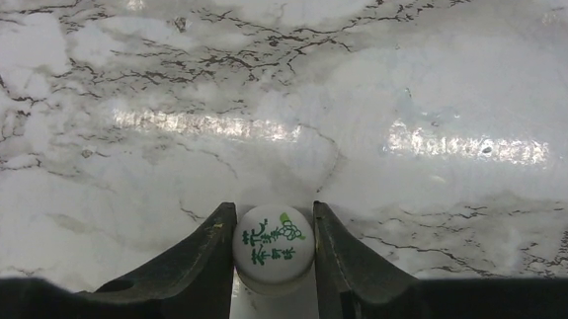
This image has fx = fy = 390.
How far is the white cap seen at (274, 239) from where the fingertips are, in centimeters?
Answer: 2.4 centimetres
